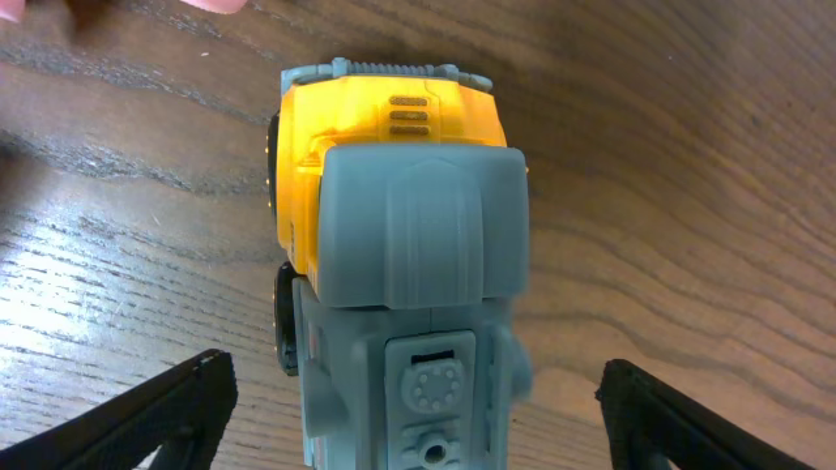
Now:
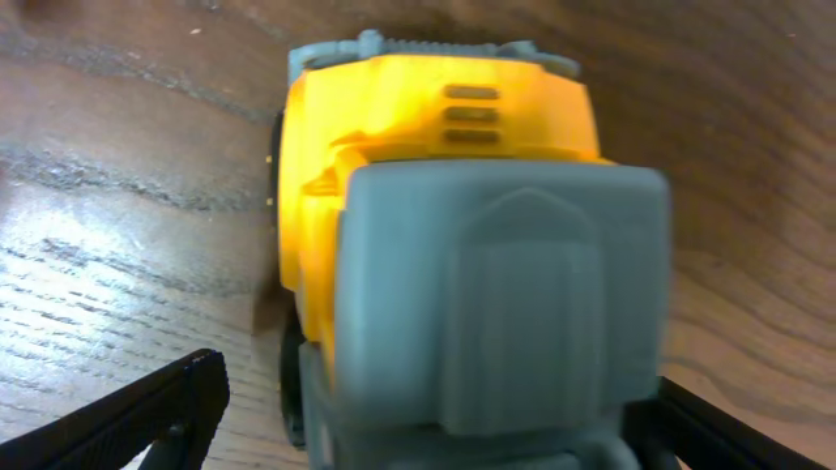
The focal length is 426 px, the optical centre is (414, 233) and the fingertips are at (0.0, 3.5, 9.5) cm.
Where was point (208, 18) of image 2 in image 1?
[214, 44]
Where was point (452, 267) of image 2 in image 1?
[388, 205]
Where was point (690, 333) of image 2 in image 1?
[608, 295]
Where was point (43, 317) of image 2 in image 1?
[79, 281]
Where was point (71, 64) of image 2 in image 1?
[107, 80]
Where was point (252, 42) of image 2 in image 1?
[249, 62]
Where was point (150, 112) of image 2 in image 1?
[169, 116]
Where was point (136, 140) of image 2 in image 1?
[157, 138]
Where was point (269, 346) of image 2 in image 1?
[262, 304]
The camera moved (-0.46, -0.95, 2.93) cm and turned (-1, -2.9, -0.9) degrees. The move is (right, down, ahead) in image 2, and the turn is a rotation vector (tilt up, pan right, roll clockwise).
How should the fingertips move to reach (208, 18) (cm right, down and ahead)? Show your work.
Same point in image 1: (214, 44)
Lens distortion: small
With the camera's turn undone = (214, 44) rotated by (1, 2.9, 0.9) degrees = (241, 36)
Parallax in x = 241 - 208 = 33 px
Pixels from centre = 241 - 414 = -173 px
Depth = (focal length * move right - pixels from centre * move ahead) / parallax = (426 * (-0.46) - (-173) * 2.93) / 33 = (-195.96 - (-506.89)) / 33 = 310.93 / 33 = 9.4 cm
Right of the camera = (x - centre x) * depth / focal length = (208 - 414) * 9.4 / 426 = -4.5 cm
Down from the camera = (y - centre y) * depth / focal length = (18 - 233) * 9.4 / 426 = -4.7 cm
From the fingertips = (right, down, depth) - fingertips = (-4.5, -4.7, 9.4) - (0.0, 3.5, 9.5) = (-4.5, -8.2, -0.1) cm
Between the fingers? no
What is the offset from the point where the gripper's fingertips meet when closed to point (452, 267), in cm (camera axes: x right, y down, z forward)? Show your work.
Same point in image 1: (388, 205)
Lens distortion: small
With the camera's turn undone = (388, 205) rotated by (1, 2.9, 0.9) degrees = (410, 197)
Parallax in y = 197 - 267 = -70 px
Pixels from centre = 197 - 233 = -36 px
Depth = (focal length * move down - pixels from centre * move ahead) / parallax = (426 * (-0.95) - (-36) * 2.93) / (-70) = (-404.7 - (-105.48)) / (-70) = -299.22 / (-70) = 4.3 cm
Right of the camera = (x - centre x) * depth / focal length = (452 - 414) * 4.3 / 426 = 0.4 cm
Down from the camera = (y - centre y) * depth / focal length = (267 - 233) * 4.3 / 426 = 0.3 cm
From the fingertips = (right, down, depth) - fingertips = (0.4, 0.3, 4.3) - (0.0, 3.5, 9.5) = (0.4, -3.2, -5.2) cm
Between the fingers? no
